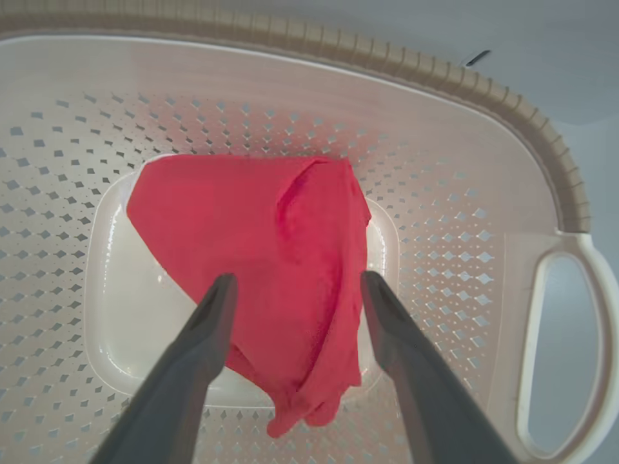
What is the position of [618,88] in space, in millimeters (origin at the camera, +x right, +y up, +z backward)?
(349, 163, -357)

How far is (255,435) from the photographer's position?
0.596 feet

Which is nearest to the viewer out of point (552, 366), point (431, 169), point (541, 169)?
point (541, 169)

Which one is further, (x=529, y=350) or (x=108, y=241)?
(x=108, y=241)

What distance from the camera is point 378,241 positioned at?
0.760 ft

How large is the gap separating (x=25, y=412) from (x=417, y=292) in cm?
23.5

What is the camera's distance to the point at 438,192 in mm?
173

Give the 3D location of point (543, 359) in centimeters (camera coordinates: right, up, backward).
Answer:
(24.1, -13.2, -31.7)

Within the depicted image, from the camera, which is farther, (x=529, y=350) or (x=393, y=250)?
(x=393, y=250)

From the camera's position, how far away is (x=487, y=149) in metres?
0.142

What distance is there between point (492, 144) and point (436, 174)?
0.032 meters

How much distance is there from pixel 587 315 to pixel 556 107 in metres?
0.225

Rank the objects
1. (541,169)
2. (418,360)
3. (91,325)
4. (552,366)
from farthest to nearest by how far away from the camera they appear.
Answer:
(552,366) > (91,325) > (541,169) > (418,360)

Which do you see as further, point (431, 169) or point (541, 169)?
point (431, 169)

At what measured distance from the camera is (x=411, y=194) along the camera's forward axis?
0.624 feet

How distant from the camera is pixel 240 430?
0.185m

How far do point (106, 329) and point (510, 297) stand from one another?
9.94 inches

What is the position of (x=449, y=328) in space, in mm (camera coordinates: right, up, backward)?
(76, -53, -168)

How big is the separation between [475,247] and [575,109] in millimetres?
303

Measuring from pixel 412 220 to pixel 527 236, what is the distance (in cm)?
7.1

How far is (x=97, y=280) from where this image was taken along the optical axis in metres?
0.215

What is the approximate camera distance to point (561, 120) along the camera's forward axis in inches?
13.21

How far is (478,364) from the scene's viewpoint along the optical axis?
149 mm
